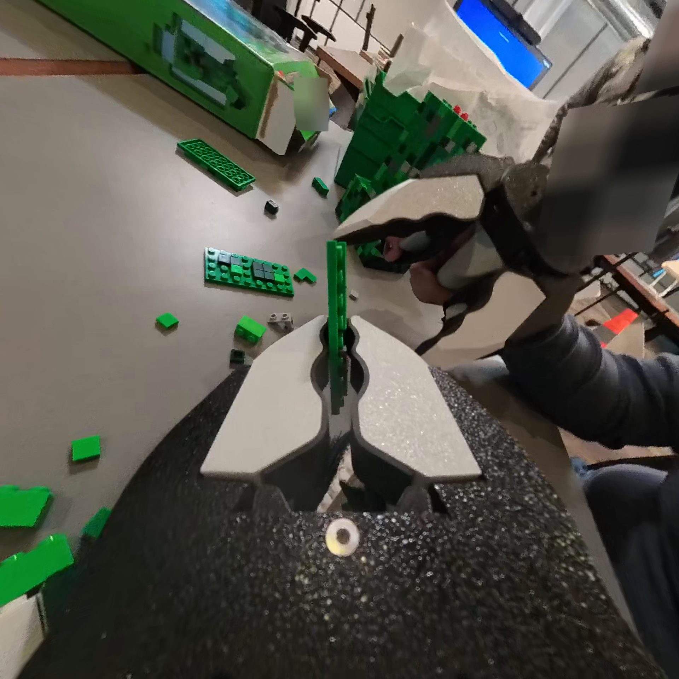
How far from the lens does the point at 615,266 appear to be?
5.979ft

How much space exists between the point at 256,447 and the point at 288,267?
19.8cm

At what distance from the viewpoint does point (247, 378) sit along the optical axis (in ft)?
0.292

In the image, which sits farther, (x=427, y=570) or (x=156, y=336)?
(x=156, y=336)

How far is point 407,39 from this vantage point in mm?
390

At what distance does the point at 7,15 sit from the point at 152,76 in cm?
10.7

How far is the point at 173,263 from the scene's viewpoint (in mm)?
186

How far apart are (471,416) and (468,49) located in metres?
0.535

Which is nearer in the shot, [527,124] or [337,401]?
[337,401]

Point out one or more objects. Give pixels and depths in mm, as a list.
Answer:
- green lego plate assembly (337, 294): 103 mm

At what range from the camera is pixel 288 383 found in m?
0.087

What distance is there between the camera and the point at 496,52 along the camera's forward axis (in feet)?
12.584

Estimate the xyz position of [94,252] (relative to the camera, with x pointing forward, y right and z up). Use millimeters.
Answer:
(164, -140, 50)

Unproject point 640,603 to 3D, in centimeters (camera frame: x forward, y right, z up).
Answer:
(24.1, 25.5, -22.3)

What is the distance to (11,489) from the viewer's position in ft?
0.308

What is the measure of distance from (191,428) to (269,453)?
0.023m

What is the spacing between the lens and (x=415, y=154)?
0.851ft

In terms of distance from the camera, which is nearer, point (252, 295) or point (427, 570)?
point (427, 570)
